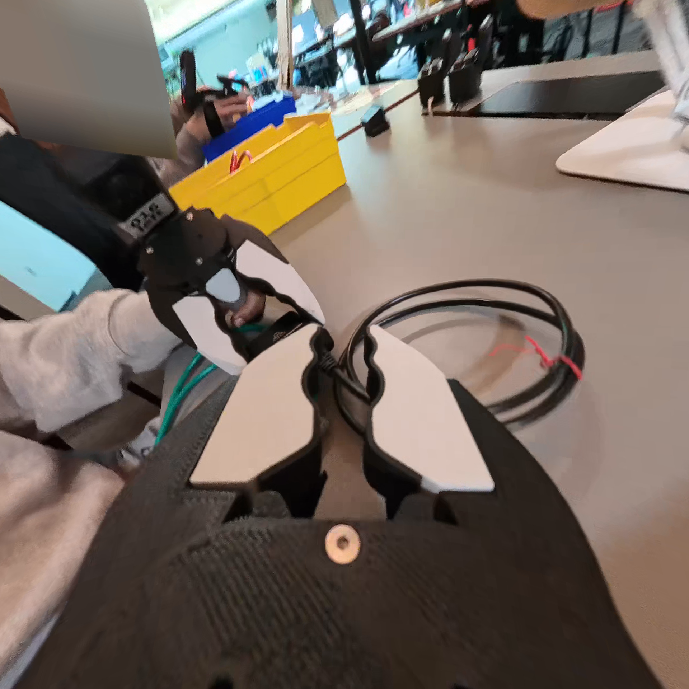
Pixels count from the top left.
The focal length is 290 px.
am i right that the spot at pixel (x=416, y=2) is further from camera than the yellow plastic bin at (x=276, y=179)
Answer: Yes
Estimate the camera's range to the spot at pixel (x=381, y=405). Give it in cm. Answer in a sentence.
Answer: The spot at pixel (x=381, y=405) is at a depth of 8.5 cm.
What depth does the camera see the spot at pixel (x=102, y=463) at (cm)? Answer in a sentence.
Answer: The spot at pixel (x=102, y=463) appears at a camera distance of 37.6 cm.
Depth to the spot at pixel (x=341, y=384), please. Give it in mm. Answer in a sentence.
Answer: From the lens, the spot at pixel (x=341, y=384) is about 222 mm away.
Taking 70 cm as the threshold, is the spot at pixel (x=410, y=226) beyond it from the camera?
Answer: No
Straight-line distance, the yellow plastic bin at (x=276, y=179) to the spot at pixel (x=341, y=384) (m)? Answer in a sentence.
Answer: Going straight from the yellow plastic bin at (x=276, y=179) to the spot at pixel (x=341, y=384) covers 0.372 m.
